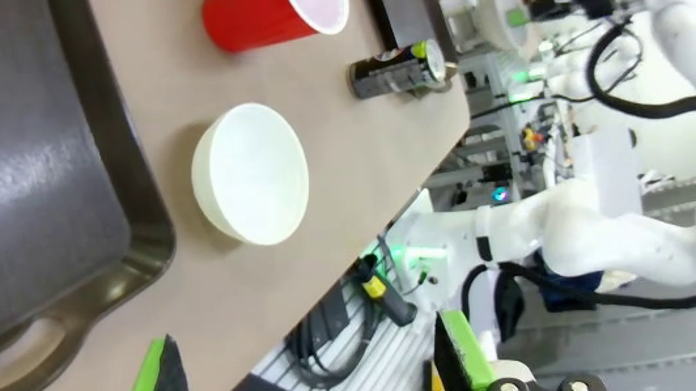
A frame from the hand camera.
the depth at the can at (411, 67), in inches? 21.1
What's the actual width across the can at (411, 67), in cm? 5.1
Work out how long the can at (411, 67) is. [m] 0.123
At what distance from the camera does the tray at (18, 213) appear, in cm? 25.6
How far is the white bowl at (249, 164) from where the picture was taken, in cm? 37.3
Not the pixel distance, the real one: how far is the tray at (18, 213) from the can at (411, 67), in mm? 438
